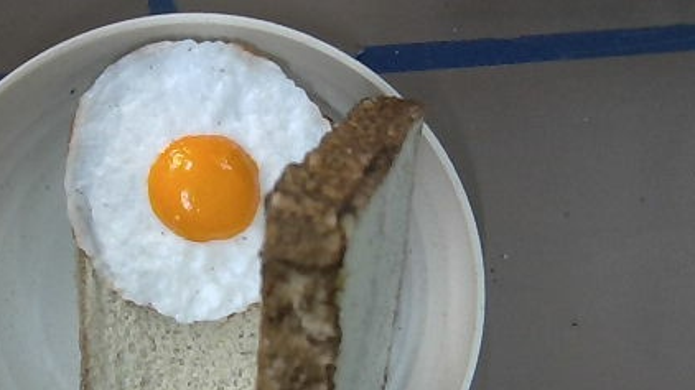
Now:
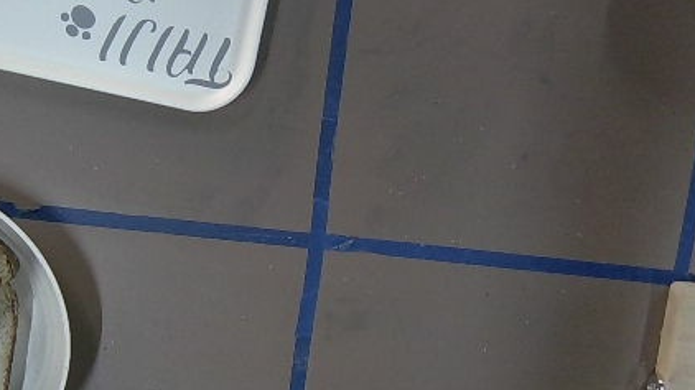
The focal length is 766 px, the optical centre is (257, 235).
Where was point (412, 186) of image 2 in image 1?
out of view
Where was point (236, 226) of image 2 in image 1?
[676, 26]
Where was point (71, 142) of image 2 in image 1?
out of view
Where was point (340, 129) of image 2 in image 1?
out of view
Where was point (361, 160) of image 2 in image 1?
out of view
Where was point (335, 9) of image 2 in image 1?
out of view
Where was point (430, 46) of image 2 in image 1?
out of view
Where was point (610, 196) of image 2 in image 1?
out of view
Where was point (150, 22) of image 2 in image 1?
out of view
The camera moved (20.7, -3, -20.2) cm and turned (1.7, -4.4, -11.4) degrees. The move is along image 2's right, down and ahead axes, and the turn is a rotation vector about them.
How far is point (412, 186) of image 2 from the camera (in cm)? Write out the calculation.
Match in image 1: out of view, so can't triangulate
Estimated depth ≈ 48.0 cm
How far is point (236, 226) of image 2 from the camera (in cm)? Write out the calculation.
Match in image 1: (676, 26)
Lens distortion: small
Corrected for the turn = (676, 26) rotated by (-1.7, 4.4, 11.4) degrees = (786, 137)
Parallax in x = 786 - 236 = 550 px
Pixels from centre = 786 - 257 = 529 px
Depth = (focal length × move right - pixels from centre × move ahead) / parallax = (766 × 20.7 - 529 × (-20.2)) / 550 = (15856.2 - (-10685.8)) / 550 = 26542 / 550 = 48.3 cm
